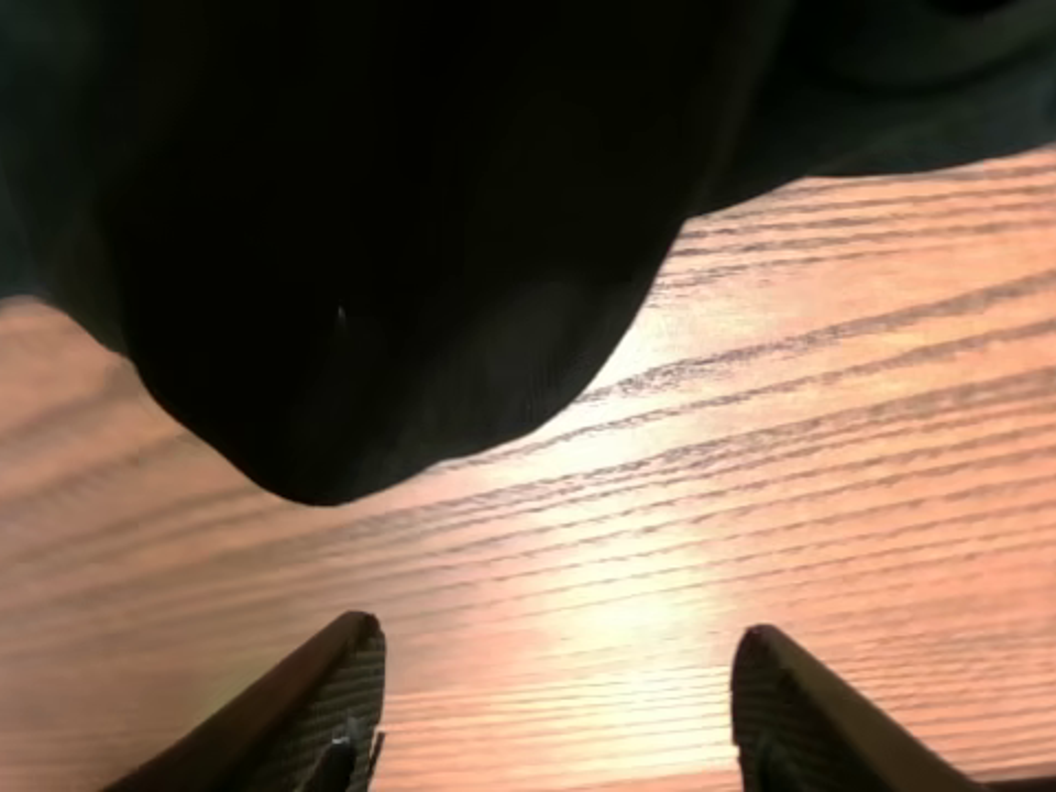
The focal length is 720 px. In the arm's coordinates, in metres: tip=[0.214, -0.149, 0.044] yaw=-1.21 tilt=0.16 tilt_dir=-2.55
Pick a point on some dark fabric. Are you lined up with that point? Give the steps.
Dark fabric: pixel (344, 199)
Spot straight below the gripper: (549, 417)
Offset right in the image ≈ -0.032 m
Offset up in the image ≈ 0.044 m
Image right, in the arm's axes = (cos(yaw), sin(yaw)) = (cos(-1.21), sin(-1.21)) = (0.353, -0.936)
Image up, in the arm's axes = (-sin(yaw), cos(yaw)) = (0.936, 0.353)
Move = offset right × image right + offset up × image up = -0.032 × (0.353, -0.936) + 0.044 × (0.936, 0.353) = (0.030, 0.045) m
Goal = tip + move = (0.214, -0.149) + (0.030, 0.045) = (0.244, -0.104) m
Distance to move = √(0.030² + 0.045²) = 0.054 m
Lined up (within 0.02 m)? 0.054 ≥ 0.02, so no
